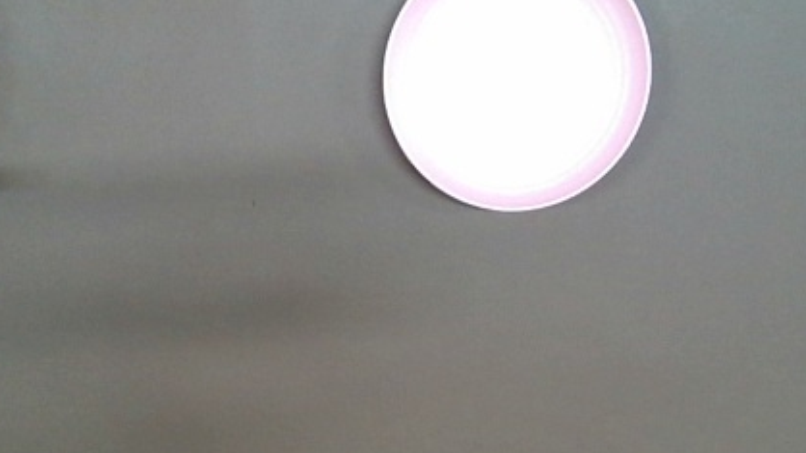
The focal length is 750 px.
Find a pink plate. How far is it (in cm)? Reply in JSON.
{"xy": [519, 45], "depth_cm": 56.0}
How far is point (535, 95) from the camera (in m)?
0.568
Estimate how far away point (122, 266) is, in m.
0.616
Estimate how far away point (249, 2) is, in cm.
56.4
